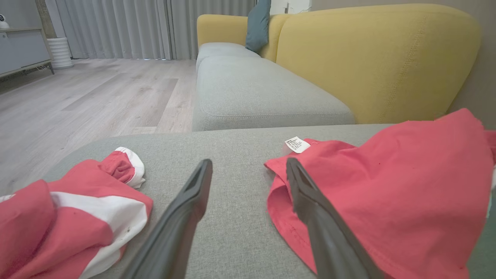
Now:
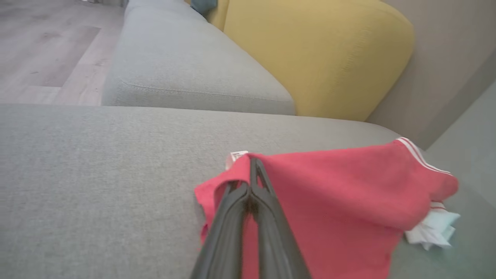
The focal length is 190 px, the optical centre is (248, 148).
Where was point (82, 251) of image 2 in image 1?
[214, 209]
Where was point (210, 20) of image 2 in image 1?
[263, 55]
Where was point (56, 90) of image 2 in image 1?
[153, 128]
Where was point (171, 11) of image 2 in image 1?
[231, 55]
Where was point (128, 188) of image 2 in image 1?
[233, 177]
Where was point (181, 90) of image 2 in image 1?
[250, 114]
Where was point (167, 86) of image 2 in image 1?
[239, 113]
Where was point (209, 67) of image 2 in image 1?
[270, 94]
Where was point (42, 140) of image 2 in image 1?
[175, 151]
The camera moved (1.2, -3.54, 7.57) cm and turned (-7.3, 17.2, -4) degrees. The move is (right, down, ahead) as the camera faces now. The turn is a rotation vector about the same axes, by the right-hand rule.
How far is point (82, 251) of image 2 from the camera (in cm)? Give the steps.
Match in image 1: (214, 209)
Lens distortion: too large to triangulate
Estimated depth ≈ 13.1 cm
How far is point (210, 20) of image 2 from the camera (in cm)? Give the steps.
Match in image 1: (263, 55)
Lens distortion: small
Without the rotation = (263, 55) rotated by (7.3, -17.2, 4) degrees = (212, 20)
Parallax in x = 212 - 210 = 2 px, too small to triangulate
Estimated depth ≈ 153.7 cm
